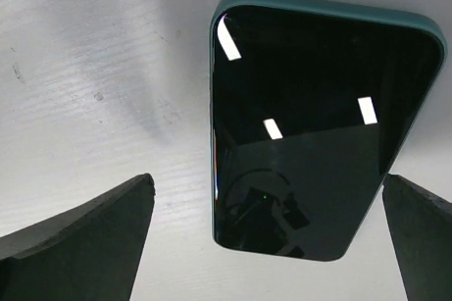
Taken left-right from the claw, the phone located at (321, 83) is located 18 mm to the right.
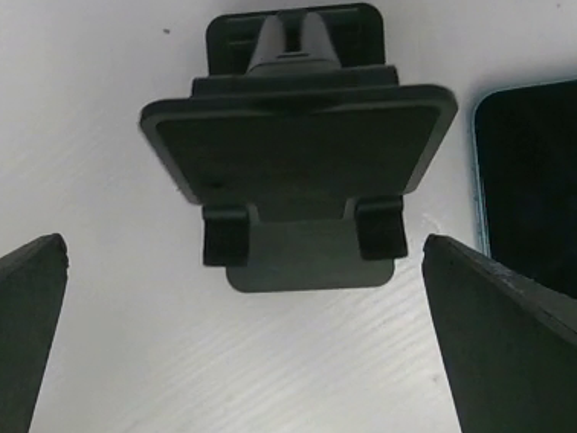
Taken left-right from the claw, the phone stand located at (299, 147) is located 13 mm to the right.
